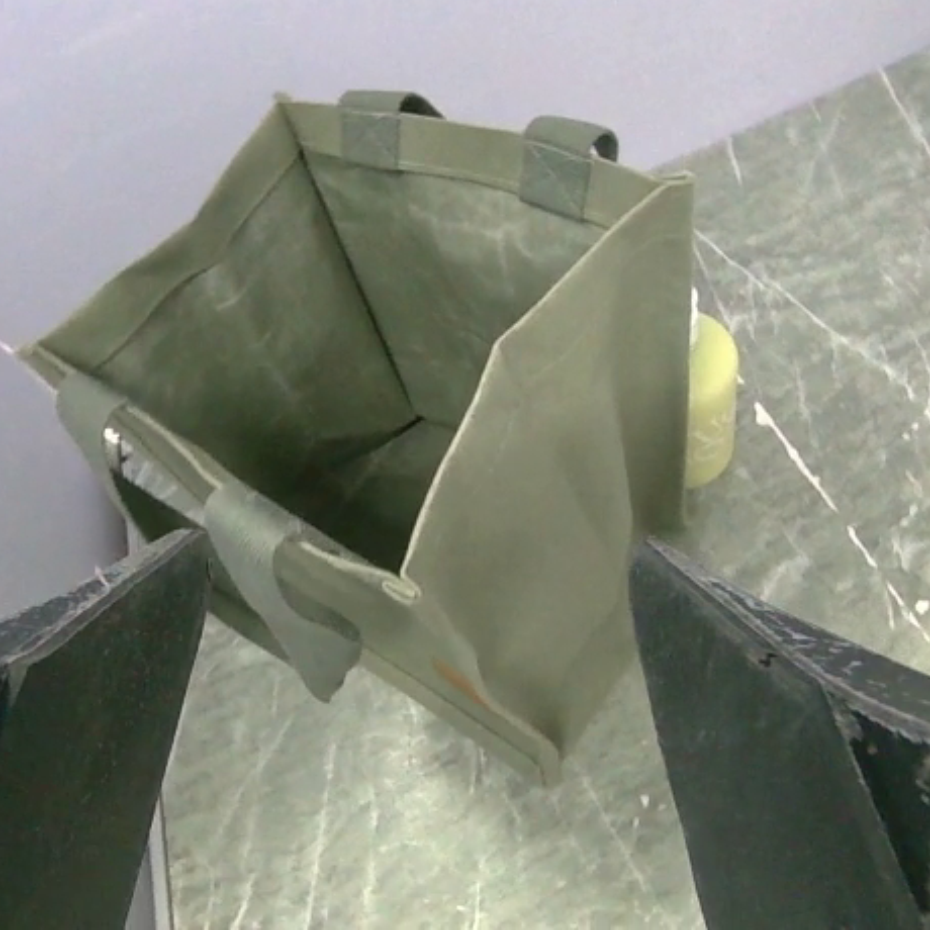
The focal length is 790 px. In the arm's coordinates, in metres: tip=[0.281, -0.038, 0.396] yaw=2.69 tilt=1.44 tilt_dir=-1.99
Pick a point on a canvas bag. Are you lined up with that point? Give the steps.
Canvas bag: pixel (399, 364)
Where the gripper would land if lowered vertically: (613, 826)
Gap right in the image ≈ -0.112 m
Gap up in the image ≈ 0.304 m
Image right, in the arm's axes = (cos(yaw), sin(yaw)) = (cos(2.69), sin(2.69)) = (-0.900, 0.436)
Image up, in the arm's axes = (-sin(yaw), cos(yaw)) = (-0.436, -0.900)
Move = gap right × image right + gap up × image up = -0.112 × (-0.900, 0.436) + 0.304 × (-0.436, -0.900) = (-0.032, -0.322) m
New position = tip + move = (0.281, -0.038) + (-0.032, -0.322) = (0.249, -0.360) m
Length of the move = √((-0.032)² + (-0.322)²) = 0.324 m
Lined up (within 0.02 m)? 0.324 ≥ 0.02, so no
